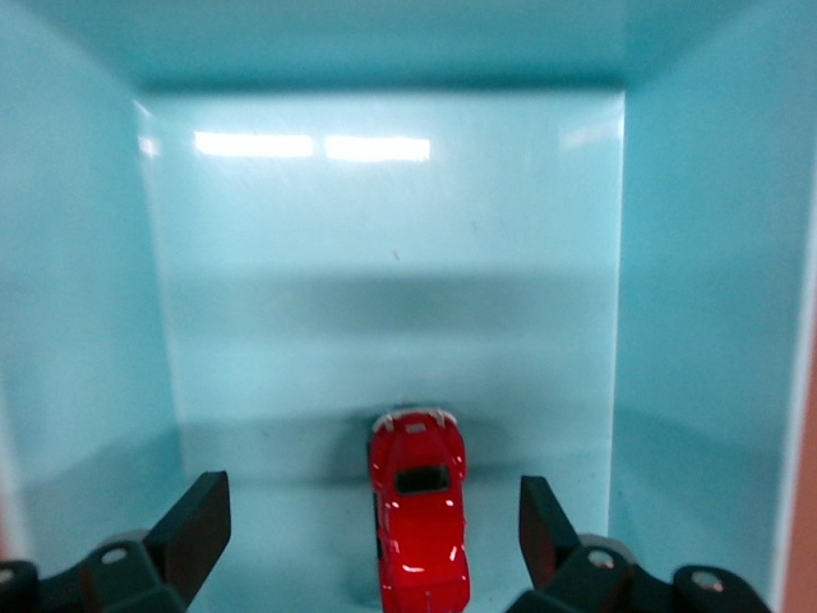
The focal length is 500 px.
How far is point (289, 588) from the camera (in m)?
0.259
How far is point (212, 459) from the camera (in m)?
0.242
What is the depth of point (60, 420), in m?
0.160
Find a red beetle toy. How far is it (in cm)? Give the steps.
Pixel: (419, 524)
Edge pixels: (376, 512), (464, 510)
Size in pixels = √((464 - 376)² + (512 - 510)²) = 88 px
True size ≈ 3.9 cm
Distance = focal length · true size / size in pixels = 500 · 3.9 / 88 = 22.2 cm
